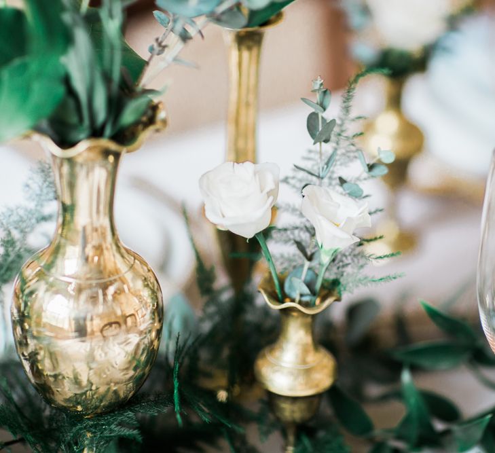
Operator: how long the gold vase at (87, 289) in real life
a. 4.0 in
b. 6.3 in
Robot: b. 6.3 in
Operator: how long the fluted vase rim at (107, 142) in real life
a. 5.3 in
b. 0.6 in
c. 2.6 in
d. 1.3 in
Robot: c. 2.6 in
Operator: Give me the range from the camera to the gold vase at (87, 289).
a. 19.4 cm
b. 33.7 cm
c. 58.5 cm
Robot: c. 58.5 cm
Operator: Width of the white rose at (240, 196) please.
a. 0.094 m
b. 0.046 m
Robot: b. 0.046 m
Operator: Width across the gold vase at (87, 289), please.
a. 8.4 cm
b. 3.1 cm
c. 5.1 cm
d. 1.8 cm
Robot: a. 8.4 cm
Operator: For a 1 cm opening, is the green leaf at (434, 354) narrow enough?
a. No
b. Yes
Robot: a. No
